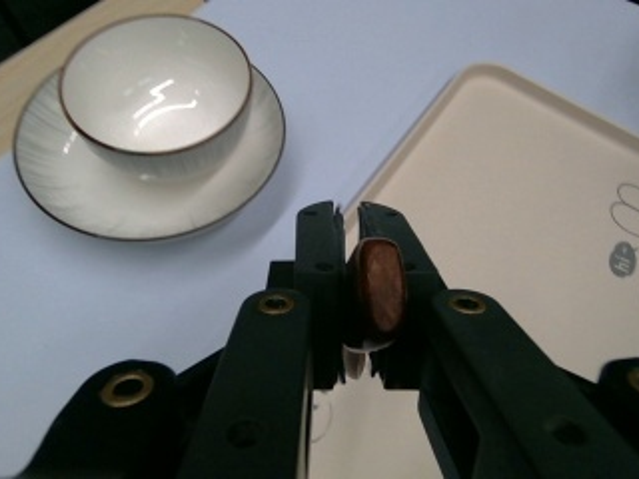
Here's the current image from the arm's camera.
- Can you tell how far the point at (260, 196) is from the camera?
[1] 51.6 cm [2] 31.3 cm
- [2] 31.3 cm
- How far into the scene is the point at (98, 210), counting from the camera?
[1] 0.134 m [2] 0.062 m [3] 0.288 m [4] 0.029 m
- [3] 0.288 m
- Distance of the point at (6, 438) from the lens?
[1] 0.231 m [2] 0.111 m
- [1] 0.231 m
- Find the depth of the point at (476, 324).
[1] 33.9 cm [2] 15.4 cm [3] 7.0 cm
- [3] 7.0 cm
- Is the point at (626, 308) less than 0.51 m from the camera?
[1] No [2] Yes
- [2] Yes
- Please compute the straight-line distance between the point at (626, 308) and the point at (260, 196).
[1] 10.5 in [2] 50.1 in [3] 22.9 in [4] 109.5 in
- [1] 10.5 in
